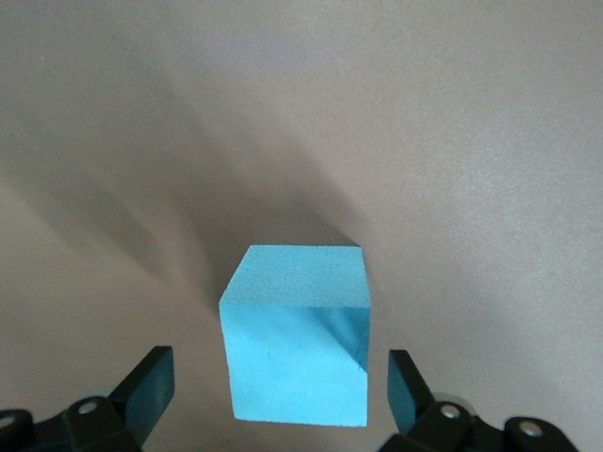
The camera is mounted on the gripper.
### Edge to edge, how wide is the blue block at (296, 301)?
A. 2.9 centimeters B. 5.7 centimeters
B. 5.7 centimeters

### depth from camera for the blue block at (296, 301)
A. 14.1 centimeters B. 7.2 centimeters
A. 14.1 centimeters

### Length of the blue block at (296, 301)?
A. 11.5 centimeters B. 8.1 centimeters
B. 8.1 centimeters

